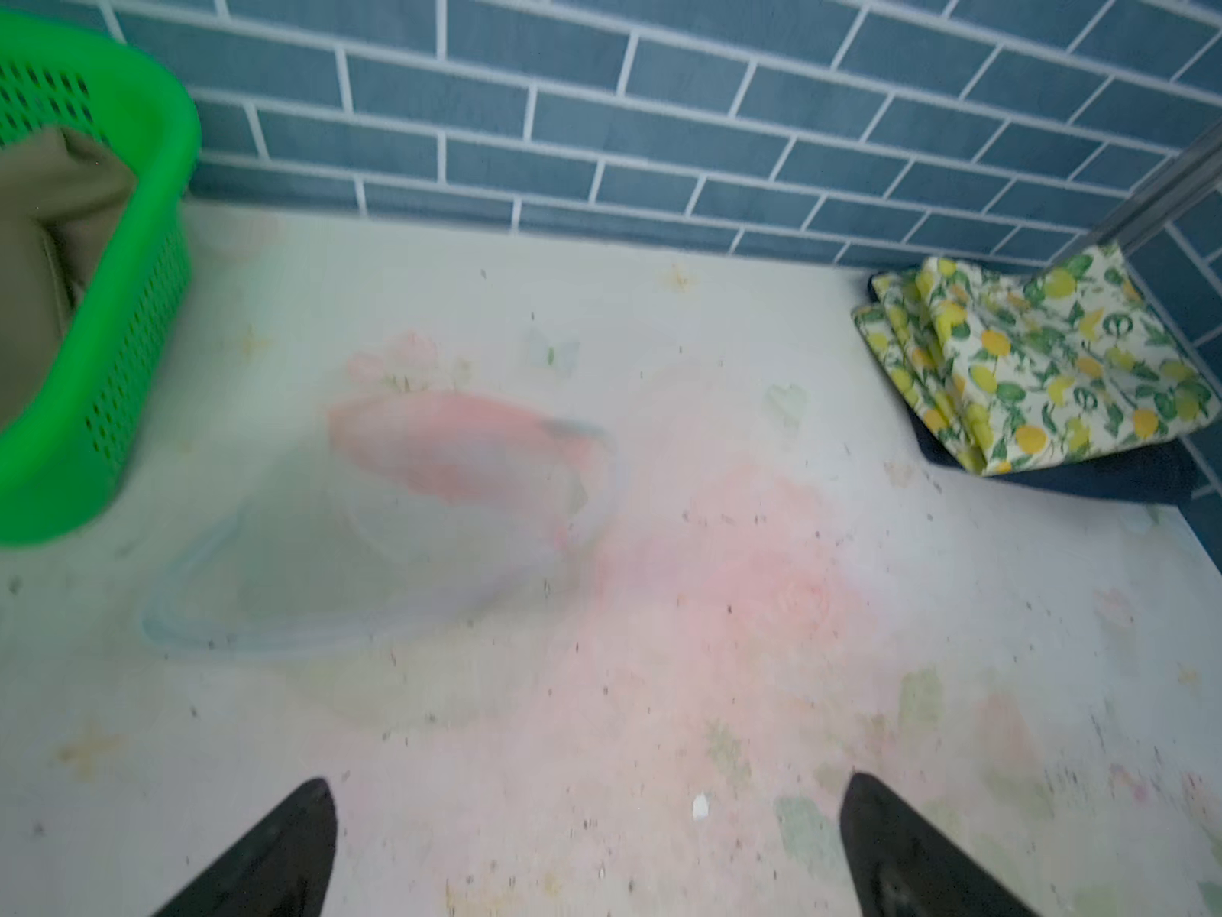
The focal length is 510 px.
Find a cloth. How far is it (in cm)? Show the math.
Position in the image: (1039, 371)
Opposite edges: (895, 384), (1161, 324)
Apparent span = sqrt((1161 - 895)^2 + (384 - 324)^2) = 273 px
Actual span ≈ 21.2 cm
Distance from the camera = focal length * actual span / apparent span = 510 * 21.2 / 273 = 39.6 cm
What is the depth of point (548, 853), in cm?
24.3
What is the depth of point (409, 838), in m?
0.23
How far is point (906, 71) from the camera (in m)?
0.40
